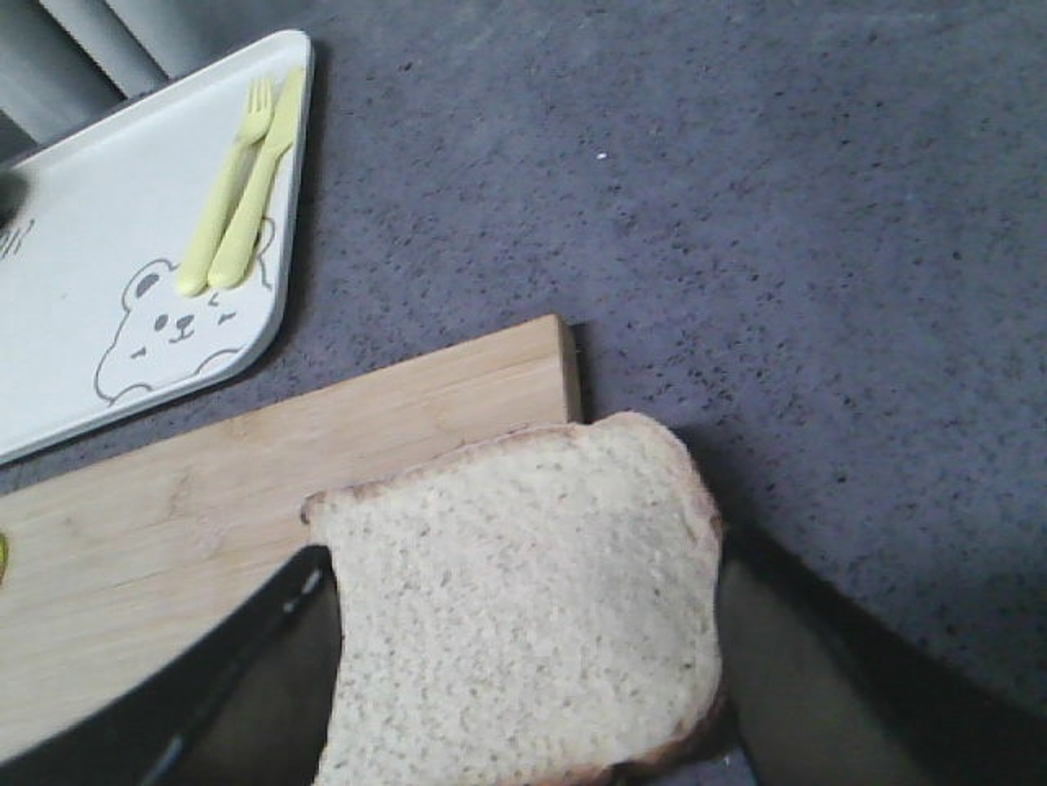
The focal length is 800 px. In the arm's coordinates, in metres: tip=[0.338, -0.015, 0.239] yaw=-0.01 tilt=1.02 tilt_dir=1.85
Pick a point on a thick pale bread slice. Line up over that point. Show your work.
Thick pale bread slice: at (529, 573)
Where the gripper would land: (752, 750)
Gap right in the image ≈ -0.050 m
Gap up in the image ≈ 0.045 m
Image right, in the arm's axes = (cos(yaw), sin(yaw)) = (cos(-0.01), sin(-0.01)) = (1.000, -0.010)
Image up, in the arm's axes = (-sin(yaw), cos(yaw)) = (0.010, 1.000)
Move = gap right * image right + gap up * image up = -0.050 * (1.000, -0.010) + 0.045 * (0.010, 1.000) = (-0.050, 0.045) m
Goal = tip + move = (0.338, -0.015) + (-0.050, 0.045) = (0.288, 0.030) m
Length of the move = sqrt((-0.050)^2 + 0.045^2) = 0.067 m
Lined up already (within 0.02 m)? 0.067 >= 0.02, so no
